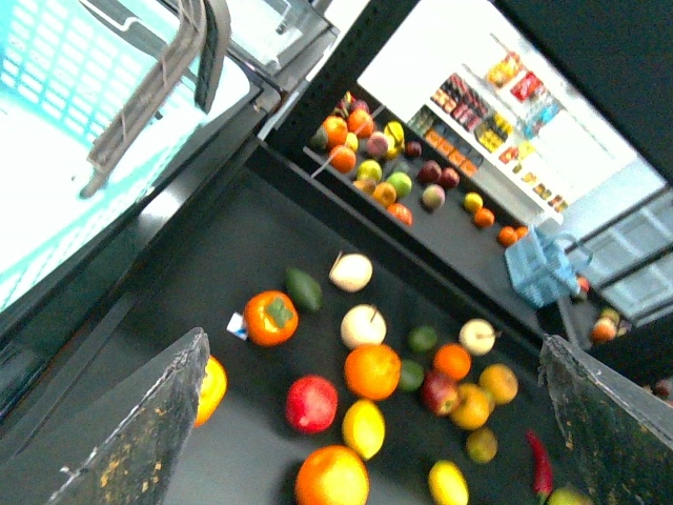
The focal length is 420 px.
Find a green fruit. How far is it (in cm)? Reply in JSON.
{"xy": [305, 291], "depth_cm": 75.6}
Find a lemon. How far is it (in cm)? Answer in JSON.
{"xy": [363, 428], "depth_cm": 64.6}
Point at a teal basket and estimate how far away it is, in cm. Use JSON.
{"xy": [543, 274], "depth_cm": 144.2}
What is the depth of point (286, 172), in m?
0.93
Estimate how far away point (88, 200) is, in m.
0.27
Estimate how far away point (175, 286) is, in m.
0.64
